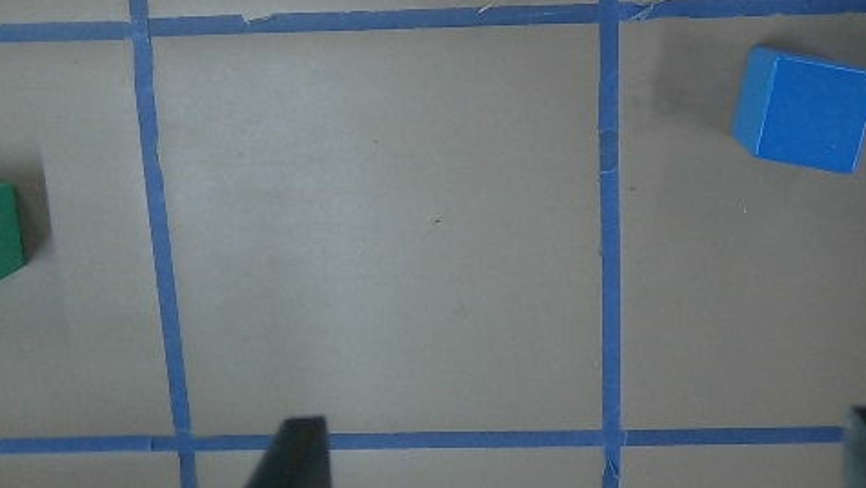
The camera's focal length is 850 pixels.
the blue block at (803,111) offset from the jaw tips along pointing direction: 9 in
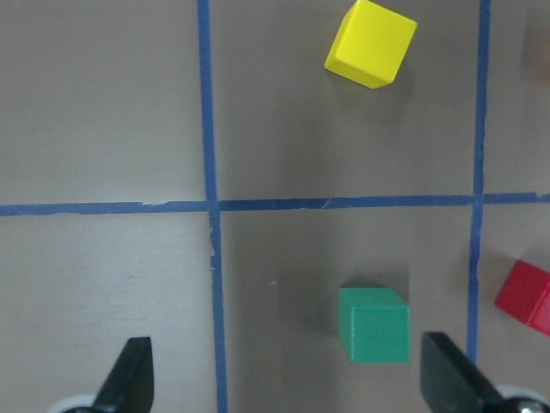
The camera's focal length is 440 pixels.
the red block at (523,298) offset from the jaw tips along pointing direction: 9 in
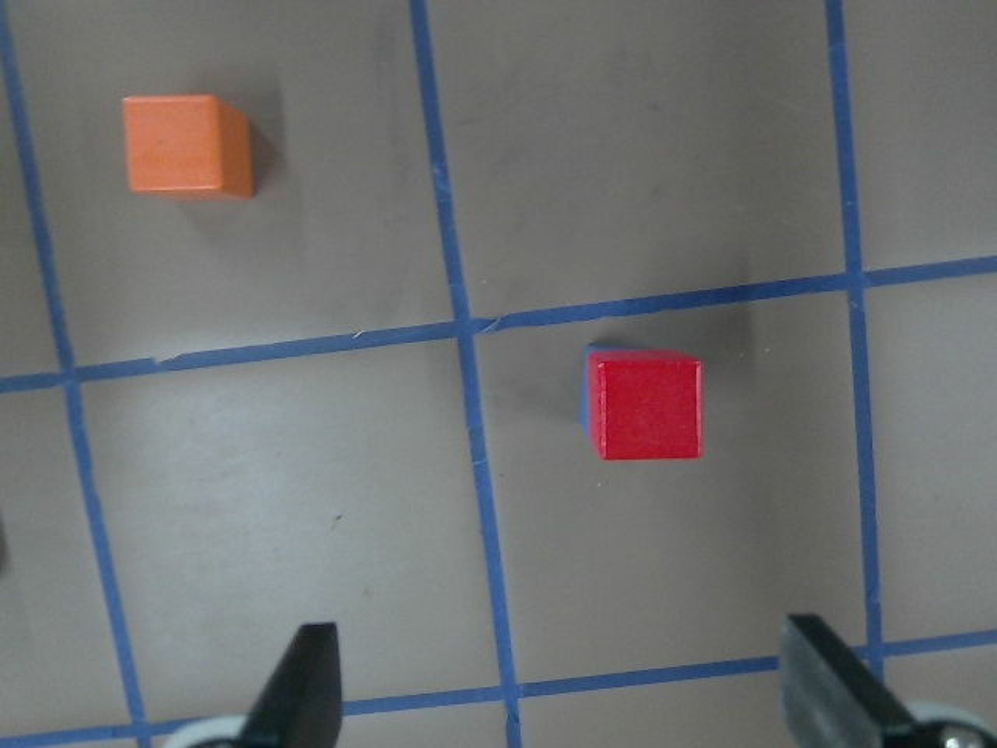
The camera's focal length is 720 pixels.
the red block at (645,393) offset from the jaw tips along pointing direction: 8 in
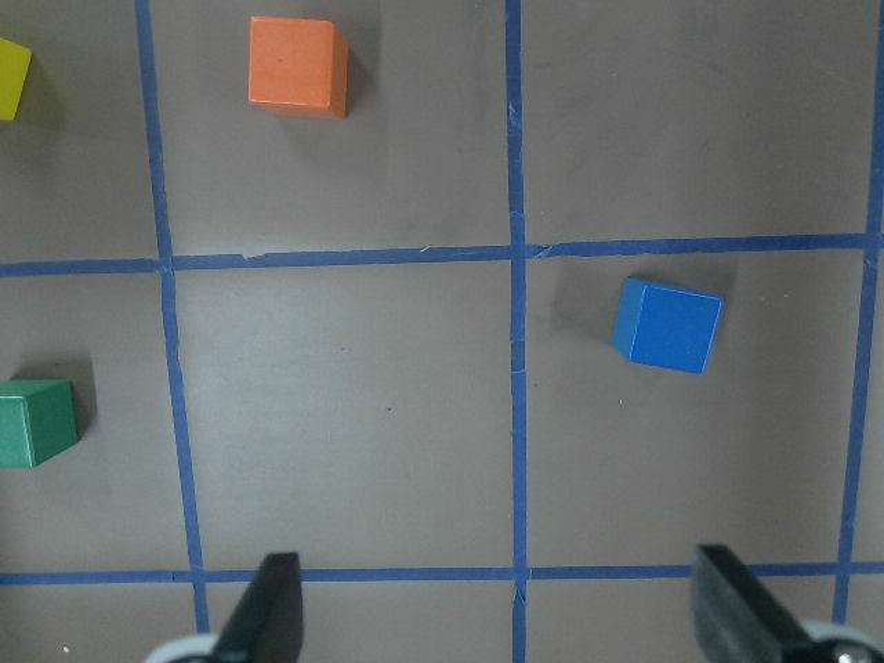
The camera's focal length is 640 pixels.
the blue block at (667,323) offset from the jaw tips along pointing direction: 9 in
